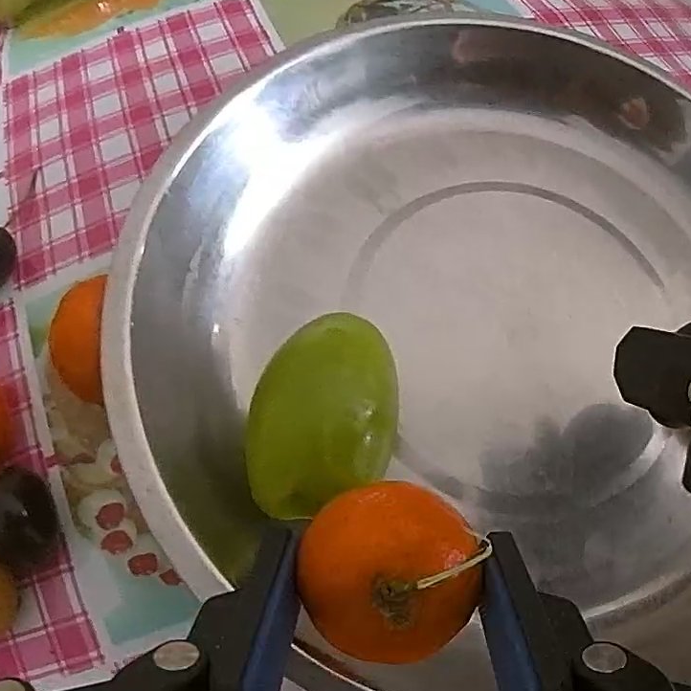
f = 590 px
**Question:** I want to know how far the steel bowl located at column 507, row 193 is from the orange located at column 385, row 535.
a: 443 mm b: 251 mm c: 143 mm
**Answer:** c

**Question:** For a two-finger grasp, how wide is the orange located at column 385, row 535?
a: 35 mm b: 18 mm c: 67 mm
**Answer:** a

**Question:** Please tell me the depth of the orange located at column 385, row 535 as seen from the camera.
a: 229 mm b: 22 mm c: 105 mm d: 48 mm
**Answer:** c

